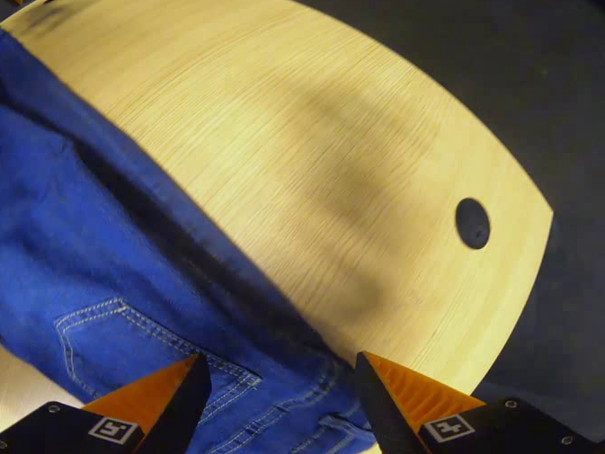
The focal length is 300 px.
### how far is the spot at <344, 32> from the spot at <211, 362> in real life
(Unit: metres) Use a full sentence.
The vector from the spot at <211, 362> to the spot at <344, 32> has a length of 0.390 meters.

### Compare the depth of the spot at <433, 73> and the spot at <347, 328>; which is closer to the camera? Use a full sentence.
From the camera's viewpoint, the closer of the spot at <433, 73> and the spot at <347, 328> is the spot at <347, 328>.

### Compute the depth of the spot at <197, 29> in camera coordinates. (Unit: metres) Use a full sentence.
The estimated depth of the spot at <197, 29> from the camera is 0.220 meters.

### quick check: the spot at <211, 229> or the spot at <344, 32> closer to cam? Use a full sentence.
In this photo, of the spot at <211, 229> and the spot at <344, 32>, the one closer to the camera is the spot at <211, 229>.

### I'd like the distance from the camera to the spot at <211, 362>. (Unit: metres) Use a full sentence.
The distance from the camera to the spot at <211, 362> is 0.168 meters.

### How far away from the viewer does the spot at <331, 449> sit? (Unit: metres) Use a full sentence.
From the viewpoint of this photo, the spot at <331, 449> is 0.170 meters away.

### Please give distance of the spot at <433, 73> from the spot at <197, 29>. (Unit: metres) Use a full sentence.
The estimated distance from the spot at <197, 29> to the spot at <433, 73> is 0.259 meters.

